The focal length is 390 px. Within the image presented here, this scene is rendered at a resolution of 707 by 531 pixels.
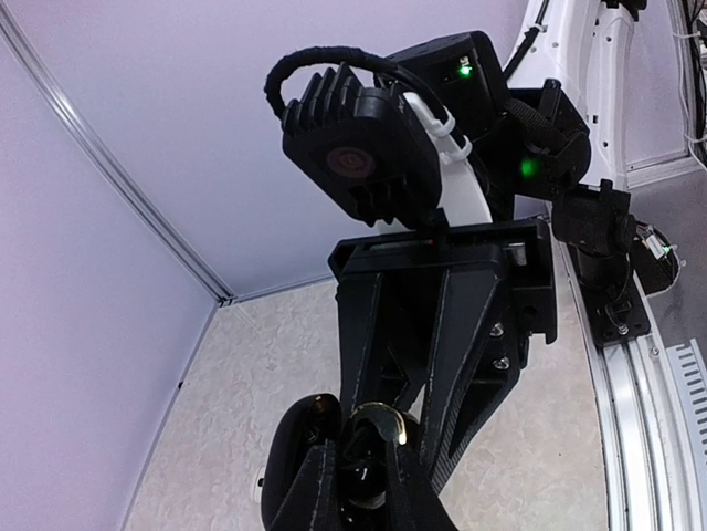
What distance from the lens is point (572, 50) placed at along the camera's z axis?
23.1 centimetres

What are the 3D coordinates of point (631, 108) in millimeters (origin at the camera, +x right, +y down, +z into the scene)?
(420, -238, 455)

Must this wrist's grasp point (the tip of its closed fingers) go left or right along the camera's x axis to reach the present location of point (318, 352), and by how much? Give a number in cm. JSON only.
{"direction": "left", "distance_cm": 5.7}

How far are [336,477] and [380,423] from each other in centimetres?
2.5

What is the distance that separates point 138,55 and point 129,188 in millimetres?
292

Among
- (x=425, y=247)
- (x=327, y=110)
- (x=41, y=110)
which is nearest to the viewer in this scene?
(x=327, y=110)

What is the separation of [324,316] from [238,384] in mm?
190

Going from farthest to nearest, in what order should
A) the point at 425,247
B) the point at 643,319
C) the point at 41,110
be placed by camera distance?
the point at 41,110 → the point at 643,319 → the point at 425,247

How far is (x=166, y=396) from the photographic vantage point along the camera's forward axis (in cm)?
70.5

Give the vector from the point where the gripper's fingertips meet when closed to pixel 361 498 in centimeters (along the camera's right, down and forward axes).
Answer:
(0.1, 1.1, -0.3)

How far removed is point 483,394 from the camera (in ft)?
0.465

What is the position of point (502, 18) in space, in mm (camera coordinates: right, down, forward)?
(197, -330, 423)

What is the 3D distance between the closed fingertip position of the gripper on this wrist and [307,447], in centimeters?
1.9

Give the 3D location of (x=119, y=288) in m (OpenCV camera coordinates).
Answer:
(-0.463, 0.043, 0.675)

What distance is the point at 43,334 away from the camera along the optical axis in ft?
1.673

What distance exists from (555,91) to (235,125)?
528mm

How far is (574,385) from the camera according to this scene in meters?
0.356

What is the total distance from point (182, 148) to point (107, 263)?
27.0 centimetres

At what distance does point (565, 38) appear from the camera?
228 millimetres

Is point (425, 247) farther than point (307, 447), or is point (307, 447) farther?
point (425, 247)

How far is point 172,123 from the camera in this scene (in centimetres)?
62.0

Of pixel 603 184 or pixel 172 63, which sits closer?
pixel 603 184

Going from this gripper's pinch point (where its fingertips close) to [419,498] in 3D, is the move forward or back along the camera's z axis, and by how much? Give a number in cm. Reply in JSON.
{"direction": "back", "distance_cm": 2.8}

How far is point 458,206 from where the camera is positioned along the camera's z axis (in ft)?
0.506

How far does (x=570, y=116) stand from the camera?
22.4 cm

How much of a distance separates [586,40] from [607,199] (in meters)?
0.148
